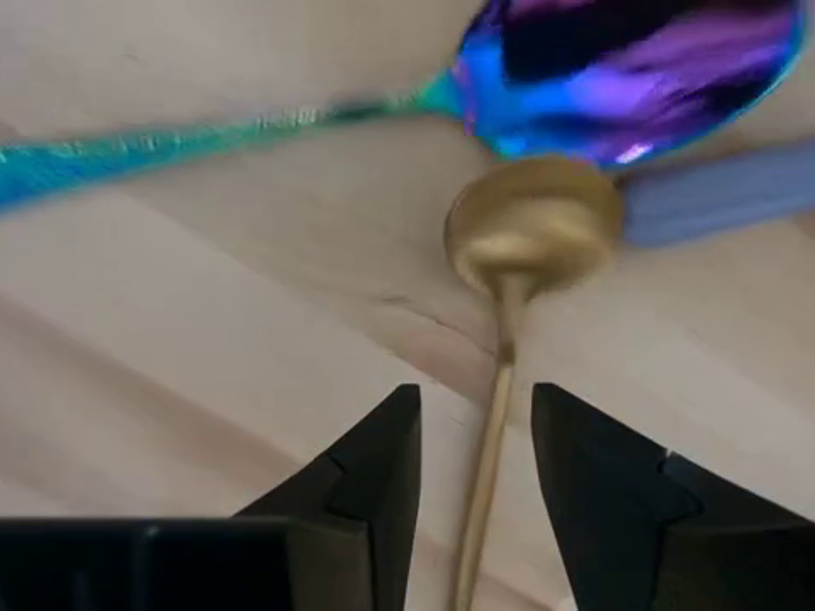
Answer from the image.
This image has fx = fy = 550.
* **EE vertical move in image to aim at the gold spoon near (513, 291):** up
* **jaw tips to the gold spoon near (513, 291) forward along the gripper's pointing direction:** 1 inch
